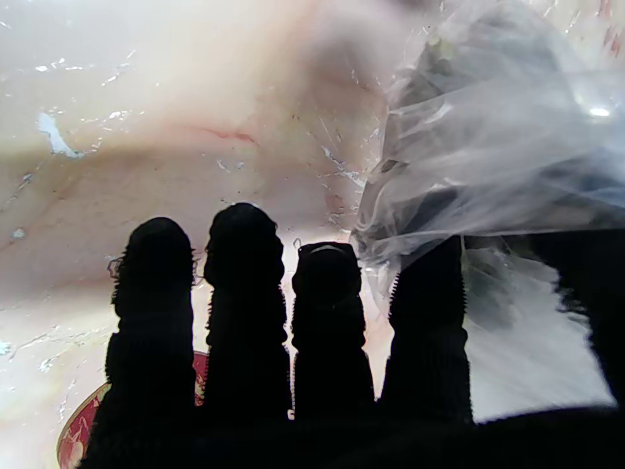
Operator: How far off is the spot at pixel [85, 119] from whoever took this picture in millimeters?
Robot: around 133 millimeters
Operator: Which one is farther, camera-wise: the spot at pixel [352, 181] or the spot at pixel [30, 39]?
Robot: the spot at pixel [352, 181]
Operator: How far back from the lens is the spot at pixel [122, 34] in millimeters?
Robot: around 128 millimeters
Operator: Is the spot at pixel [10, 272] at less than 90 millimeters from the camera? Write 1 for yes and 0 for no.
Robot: 0
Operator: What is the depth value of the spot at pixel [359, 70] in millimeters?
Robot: around 215 millimeters
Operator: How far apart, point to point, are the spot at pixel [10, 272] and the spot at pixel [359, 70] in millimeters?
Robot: around 204 millimeters
